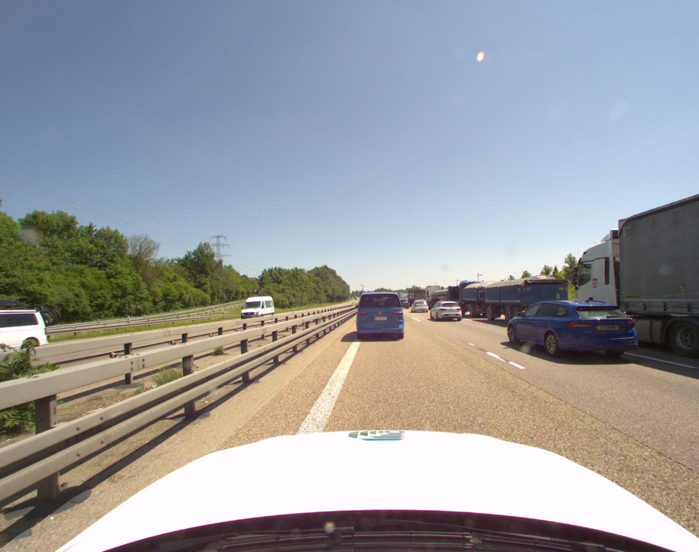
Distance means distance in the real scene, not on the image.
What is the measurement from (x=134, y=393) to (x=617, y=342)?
971 cm

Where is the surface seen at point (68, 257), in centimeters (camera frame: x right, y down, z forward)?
(-3789, -228, 5025)

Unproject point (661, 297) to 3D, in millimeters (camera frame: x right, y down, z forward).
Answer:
(8518, 578, 8894)

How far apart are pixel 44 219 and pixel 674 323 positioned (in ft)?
210

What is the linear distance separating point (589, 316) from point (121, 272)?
62007 mm

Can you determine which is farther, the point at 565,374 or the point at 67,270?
the point at 67,270

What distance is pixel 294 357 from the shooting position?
31.9 feet

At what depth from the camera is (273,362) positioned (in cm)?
870

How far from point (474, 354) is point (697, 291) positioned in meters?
5.42

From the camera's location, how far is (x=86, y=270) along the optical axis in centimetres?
5050

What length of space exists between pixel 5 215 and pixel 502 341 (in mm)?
55258

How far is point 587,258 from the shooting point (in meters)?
12.5

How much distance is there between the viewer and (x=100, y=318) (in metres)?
50.1

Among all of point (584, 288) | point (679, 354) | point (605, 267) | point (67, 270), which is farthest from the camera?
point (67, 270)

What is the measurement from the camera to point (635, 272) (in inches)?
387

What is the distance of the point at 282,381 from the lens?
675cm

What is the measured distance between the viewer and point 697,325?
25.7ft

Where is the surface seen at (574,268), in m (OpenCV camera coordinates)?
(8.62, -0.27, 12.74)

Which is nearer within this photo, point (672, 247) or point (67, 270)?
point (672, 247)

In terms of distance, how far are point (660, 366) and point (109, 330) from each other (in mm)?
39638

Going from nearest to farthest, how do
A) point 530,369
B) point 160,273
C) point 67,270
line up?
point 530,369 → point 67,270 → point 160,273

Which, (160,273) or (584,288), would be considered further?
(160,273)

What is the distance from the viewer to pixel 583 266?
1267 centimetres
